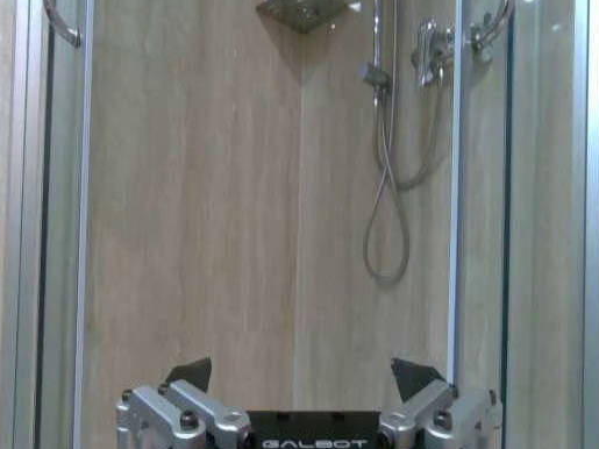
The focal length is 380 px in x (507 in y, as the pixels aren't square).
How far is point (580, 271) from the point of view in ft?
2.474

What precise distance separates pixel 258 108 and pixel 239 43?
170 millimetres

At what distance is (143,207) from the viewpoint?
1.068 metres

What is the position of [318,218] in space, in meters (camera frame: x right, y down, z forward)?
(0.064, -0.017, 1.352)

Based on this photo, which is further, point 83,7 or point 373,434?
point 83,7

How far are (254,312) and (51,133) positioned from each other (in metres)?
0.834

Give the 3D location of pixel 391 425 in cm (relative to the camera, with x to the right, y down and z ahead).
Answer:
(3.4, 5.6, 14.1)

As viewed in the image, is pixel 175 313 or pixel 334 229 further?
pixel 334 229

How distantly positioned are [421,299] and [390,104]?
0.432 m

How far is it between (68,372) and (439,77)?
3.108ft

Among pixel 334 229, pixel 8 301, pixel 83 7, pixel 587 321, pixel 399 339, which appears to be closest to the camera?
pixel 83 7

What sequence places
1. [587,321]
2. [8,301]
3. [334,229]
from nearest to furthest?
[587,321] < [8,301] < [334,229]

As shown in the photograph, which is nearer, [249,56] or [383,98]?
[383,98]

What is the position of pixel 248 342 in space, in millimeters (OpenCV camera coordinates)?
(-176, 302, 1287)

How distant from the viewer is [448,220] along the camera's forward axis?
967 millimetres

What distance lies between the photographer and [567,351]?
775mm

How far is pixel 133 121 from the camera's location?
3.461 ft

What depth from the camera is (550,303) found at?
0.817 m

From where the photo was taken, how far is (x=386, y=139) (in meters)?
1.145

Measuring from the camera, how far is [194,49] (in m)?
1.181

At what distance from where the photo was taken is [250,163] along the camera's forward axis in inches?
51.35

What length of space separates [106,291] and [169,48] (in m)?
0.558

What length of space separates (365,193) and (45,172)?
86.7cm
